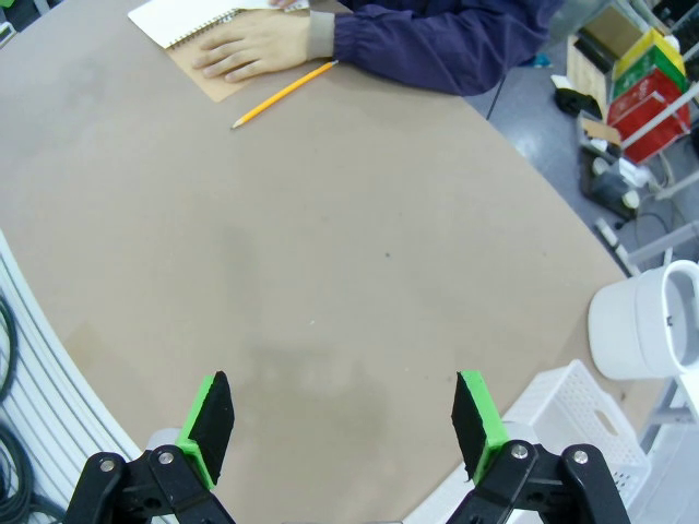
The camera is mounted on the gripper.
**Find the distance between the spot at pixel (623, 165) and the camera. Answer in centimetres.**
144.6 centimetres

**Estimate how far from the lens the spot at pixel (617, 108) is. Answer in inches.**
67.8 inches

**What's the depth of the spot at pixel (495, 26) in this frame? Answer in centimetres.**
43.5 centimetres

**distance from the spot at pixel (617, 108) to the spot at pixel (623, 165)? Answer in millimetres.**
573 millimetres

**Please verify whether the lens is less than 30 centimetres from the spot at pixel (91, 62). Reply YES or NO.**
NO

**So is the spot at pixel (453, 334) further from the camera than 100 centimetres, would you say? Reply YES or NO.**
NO

